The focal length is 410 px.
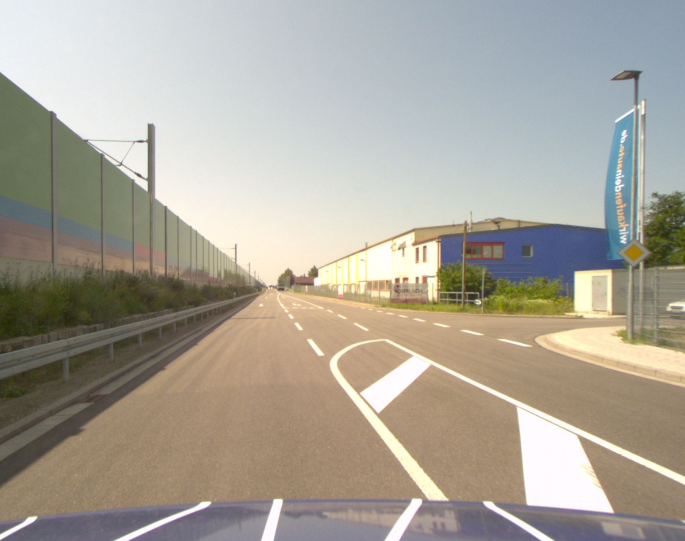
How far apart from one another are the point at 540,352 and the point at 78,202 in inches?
599

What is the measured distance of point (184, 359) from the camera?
9.60 meters

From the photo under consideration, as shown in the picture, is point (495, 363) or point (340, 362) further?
point (495, 363)

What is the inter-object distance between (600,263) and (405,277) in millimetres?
18391

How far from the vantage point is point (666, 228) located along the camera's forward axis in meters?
39.2

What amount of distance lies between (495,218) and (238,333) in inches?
1769

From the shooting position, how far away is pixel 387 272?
5882 centimetres

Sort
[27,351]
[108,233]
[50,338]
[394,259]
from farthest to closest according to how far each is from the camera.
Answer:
1. [394,259]
2. [108,233]
3. [50,338]
4. [27,351]

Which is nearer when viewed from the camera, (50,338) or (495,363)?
(50,338)

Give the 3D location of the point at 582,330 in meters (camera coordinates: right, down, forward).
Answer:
(10.18, 2.70, 19.67)

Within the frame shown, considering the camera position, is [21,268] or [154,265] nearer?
[21,268]

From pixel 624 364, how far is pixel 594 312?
73.8ft

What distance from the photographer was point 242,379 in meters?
7.43

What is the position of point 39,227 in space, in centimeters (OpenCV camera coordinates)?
(-868, -124, 1057)

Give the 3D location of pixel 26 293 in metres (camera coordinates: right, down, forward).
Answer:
(-7.85, 0.57, 9.04)

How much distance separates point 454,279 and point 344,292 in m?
21.6

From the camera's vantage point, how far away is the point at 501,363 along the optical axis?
10132mm

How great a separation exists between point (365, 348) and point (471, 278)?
28.5 metres

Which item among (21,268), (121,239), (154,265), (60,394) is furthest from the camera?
(154,265)

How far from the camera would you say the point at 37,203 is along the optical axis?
10.5 m

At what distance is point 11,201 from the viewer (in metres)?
9.34

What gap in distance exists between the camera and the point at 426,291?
3829 centimetres

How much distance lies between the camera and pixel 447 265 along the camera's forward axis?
4047 cm
